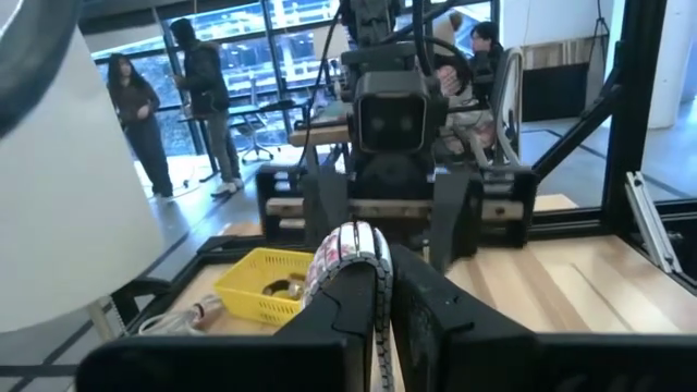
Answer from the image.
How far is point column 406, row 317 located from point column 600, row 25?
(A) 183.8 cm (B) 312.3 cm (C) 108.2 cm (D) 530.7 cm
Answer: D
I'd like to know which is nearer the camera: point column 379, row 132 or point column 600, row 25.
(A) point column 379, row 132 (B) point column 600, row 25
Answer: A
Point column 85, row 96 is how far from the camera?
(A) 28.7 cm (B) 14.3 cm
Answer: A
